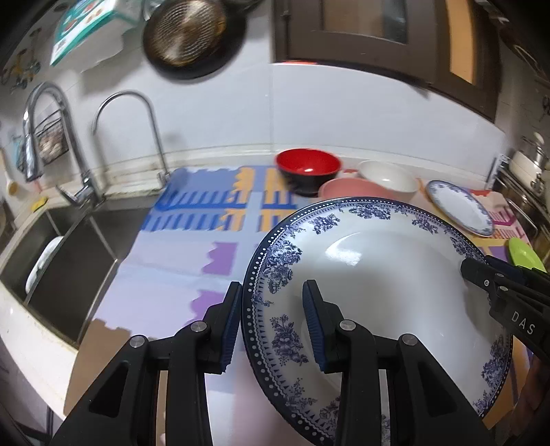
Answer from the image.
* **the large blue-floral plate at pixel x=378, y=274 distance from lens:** 142 mm
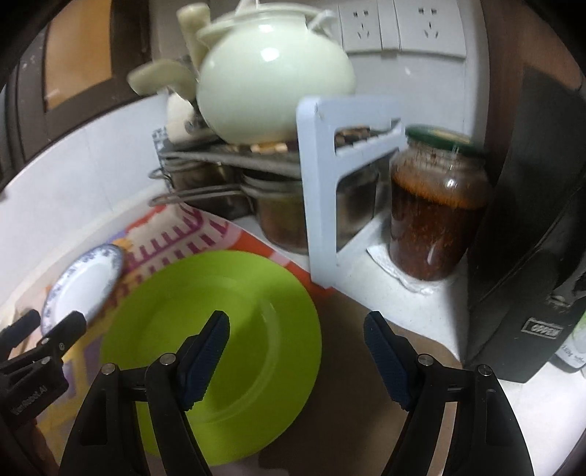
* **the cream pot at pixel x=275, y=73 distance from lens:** 121 mm
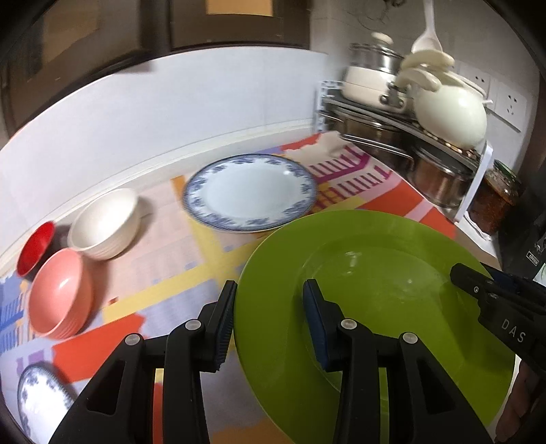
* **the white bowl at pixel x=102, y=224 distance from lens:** 268 mm
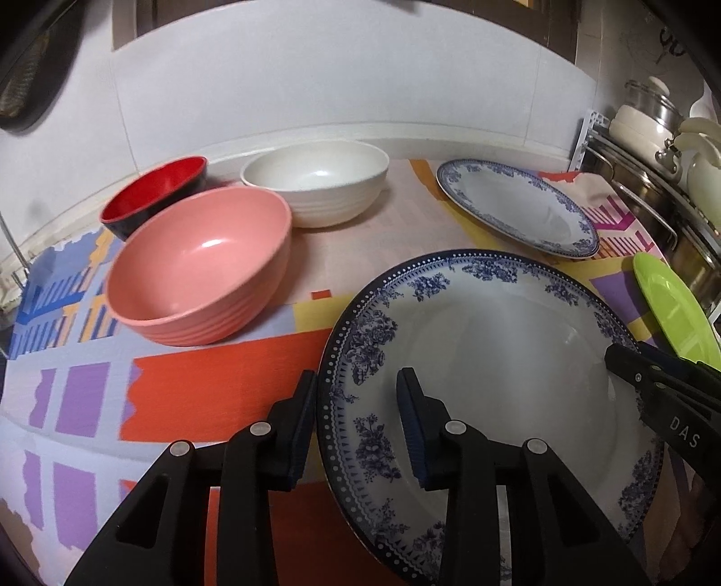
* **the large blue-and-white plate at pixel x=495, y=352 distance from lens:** 143 mm
